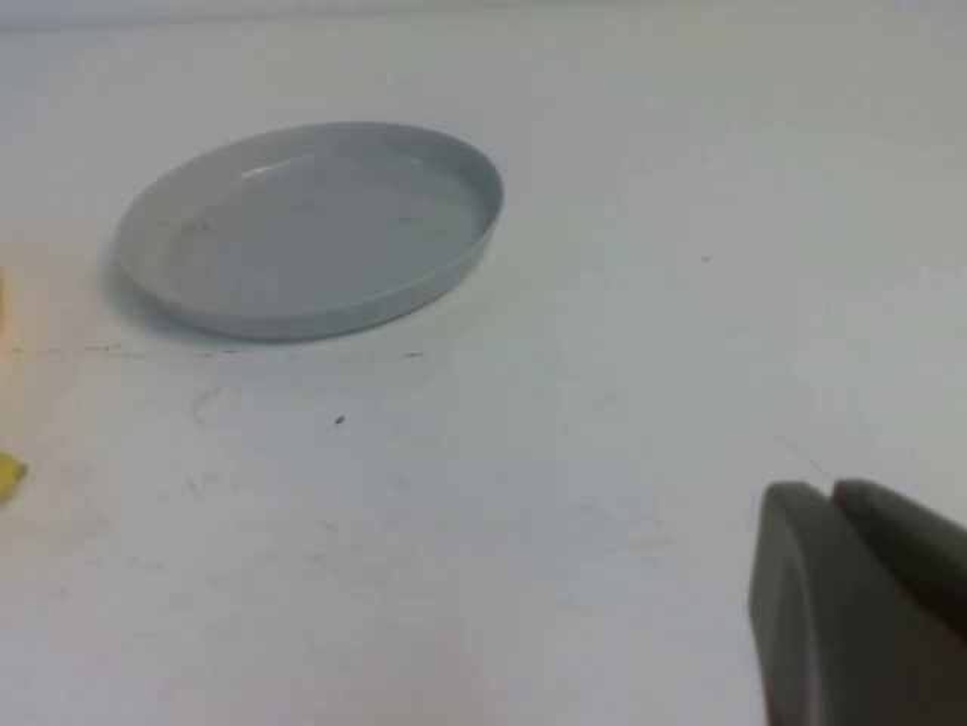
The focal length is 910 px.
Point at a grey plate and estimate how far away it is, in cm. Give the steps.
Pixel: (327, 227)
Edge pixels: (121, 263), (502, 199)
Span in pixels = √((502 - 121)² + (263 - 199)²) = 386 px
True span ≈ 17.8 cm
Distance = focal length · true span / span in pixels = 910 · 17.8 / 386 = 42.0 cm
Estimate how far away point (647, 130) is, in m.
0.530
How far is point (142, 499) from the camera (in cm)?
31.8
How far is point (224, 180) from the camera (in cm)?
48.3
